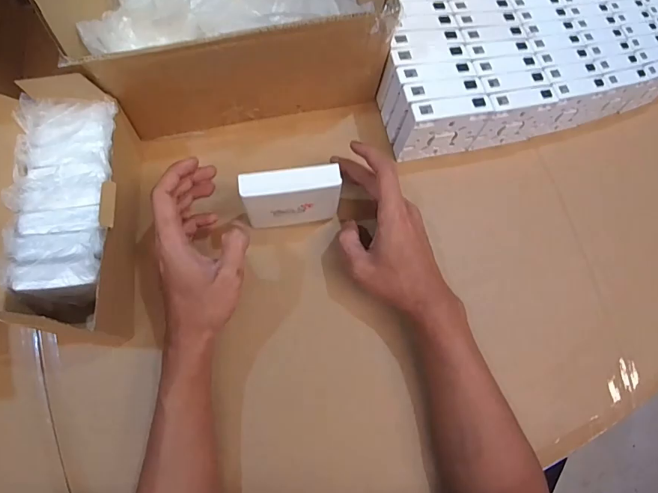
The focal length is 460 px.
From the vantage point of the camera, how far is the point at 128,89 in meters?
0.37

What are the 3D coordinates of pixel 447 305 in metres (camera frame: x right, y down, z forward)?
(0.104, 0.055, 0.394)

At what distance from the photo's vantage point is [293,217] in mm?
428

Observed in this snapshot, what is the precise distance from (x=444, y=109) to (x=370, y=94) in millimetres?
108

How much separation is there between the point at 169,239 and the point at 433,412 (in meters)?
0.28

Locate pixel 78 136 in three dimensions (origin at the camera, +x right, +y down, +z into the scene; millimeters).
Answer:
(-221, -90, 355)

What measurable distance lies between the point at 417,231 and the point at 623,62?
0.36m

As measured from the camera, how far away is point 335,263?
0.45 metres

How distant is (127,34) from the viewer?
1.336ft

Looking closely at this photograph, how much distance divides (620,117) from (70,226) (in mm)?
674

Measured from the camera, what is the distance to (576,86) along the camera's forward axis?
44.1cm

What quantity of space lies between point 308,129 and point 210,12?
163mm

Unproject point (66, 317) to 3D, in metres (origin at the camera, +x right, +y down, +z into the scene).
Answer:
(-0.254, 0.082, 0.401)

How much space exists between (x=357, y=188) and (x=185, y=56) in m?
0.21

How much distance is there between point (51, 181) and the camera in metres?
0.34

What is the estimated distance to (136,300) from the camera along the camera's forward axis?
1.398ft

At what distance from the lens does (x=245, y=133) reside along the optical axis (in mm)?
478

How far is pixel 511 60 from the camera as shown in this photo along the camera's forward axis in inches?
17.28
